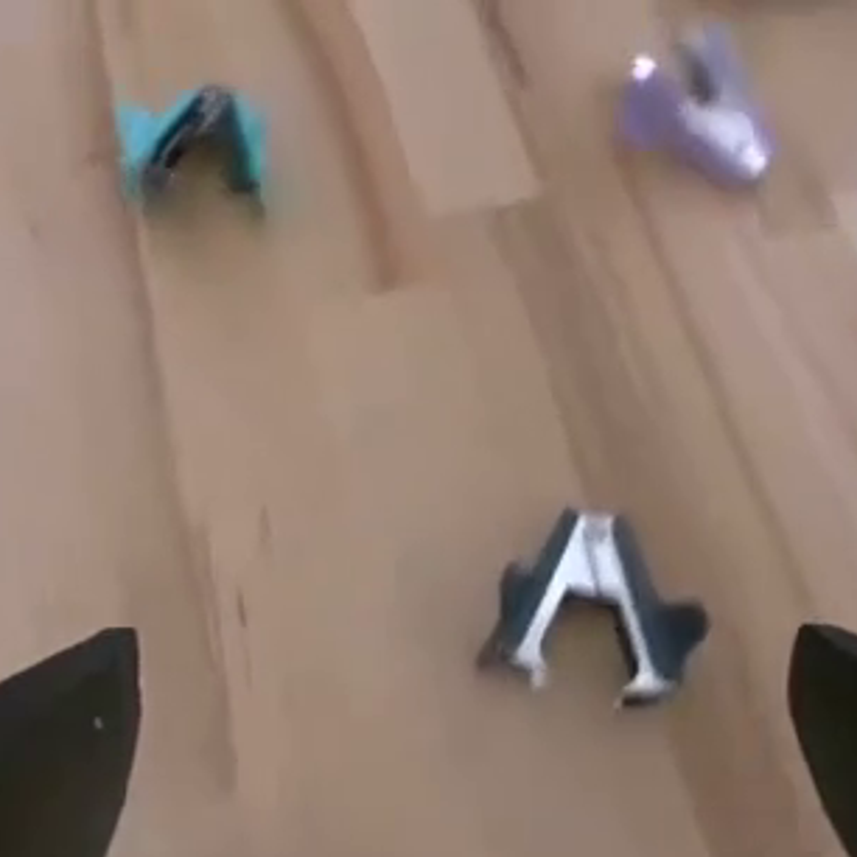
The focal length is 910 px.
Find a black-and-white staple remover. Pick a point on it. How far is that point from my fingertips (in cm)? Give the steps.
Where the fingertips would meet: pixel (476, 663), depth ~ 10.9 cm
Black-and-white staple remover: pixel (595, 555), depth ~ 24.0 cm
Ahead = object depth - fingertip depth = 24.0 - 10.9 = 13.1 cm
Right of the fingertips ~ 4.4 cm
Down from the fingertips ~ -0.6 cm
Total distance = sqrt(ahead**2 + right**2 + down**2) = sqrt(13.1**2 + 4.4**2 + (-0.6)**2) = 13.8 cm
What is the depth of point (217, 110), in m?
0.295
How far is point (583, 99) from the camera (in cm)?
32.5
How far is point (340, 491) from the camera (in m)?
0.260
